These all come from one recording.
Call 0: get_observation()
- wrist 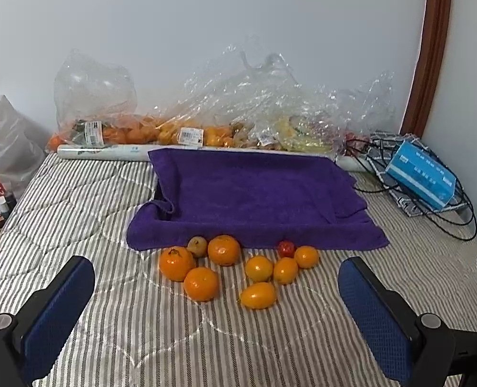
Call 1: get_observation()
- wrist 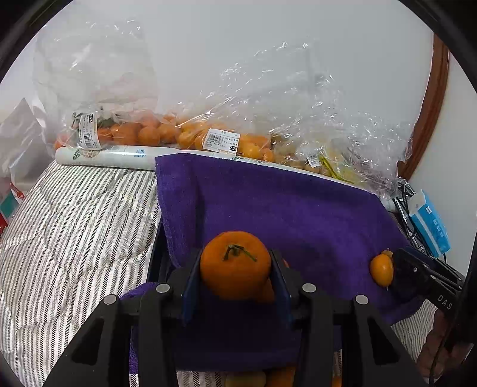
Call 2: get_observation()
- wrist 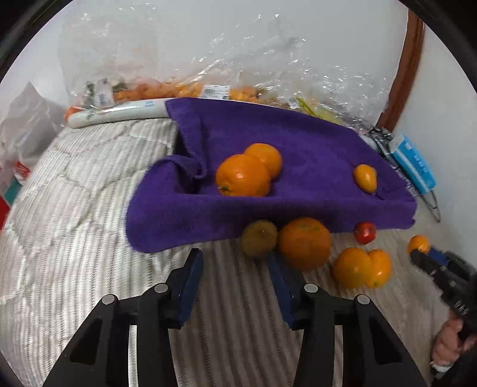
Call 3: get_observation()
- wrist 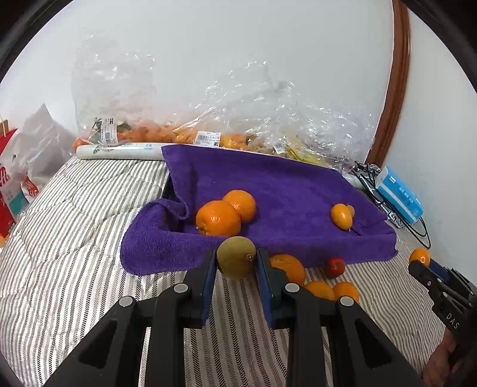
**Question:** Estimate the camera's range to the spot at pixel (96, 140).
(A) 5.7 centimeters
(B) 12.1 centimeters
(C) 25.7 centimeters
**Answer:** (C)

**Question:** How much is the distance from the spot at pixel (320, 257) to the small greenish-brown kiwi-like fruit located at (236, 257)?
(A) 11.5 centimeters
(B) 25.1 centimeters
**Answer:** (A)

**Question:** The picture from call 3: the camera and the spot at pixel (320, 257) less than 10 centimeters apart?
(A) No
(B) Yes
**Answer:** (A)

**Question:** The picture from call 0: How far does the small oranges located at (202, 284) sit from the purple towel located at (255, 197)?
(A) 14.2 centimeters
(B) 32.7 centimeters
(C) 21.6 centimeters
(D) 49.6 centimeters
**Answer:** (C)

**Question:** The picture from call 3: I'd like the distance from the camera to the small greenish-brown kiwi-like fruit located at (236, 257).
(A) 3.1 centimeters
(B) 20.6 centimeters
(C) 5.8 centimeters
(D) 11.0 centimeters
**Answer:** (D)

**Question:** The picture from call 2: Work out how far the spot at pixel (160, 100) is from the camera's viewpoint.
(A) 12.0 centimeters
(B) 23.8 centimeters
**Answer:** (B)

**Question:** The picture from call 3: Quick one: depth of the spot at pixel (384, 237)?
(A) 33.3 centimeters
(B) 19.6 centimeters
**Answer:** (B)

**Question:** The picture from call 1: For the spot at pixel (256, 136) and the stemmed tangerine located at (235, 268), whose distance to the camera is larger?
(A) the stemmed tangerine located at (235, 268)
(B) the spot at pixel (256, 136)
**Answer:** (B)

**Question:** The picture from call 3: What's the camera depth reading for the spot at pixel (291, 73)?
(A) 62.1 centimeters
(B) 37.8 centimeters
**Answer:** (B)

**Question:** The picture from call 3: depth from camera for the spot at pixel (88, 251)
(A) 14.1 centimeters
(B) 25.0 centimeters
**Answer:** (A)

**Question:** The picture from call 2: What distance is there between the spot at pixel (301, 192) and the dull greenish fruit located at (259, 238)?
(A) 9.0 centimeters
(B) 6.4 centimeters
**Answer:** (A)

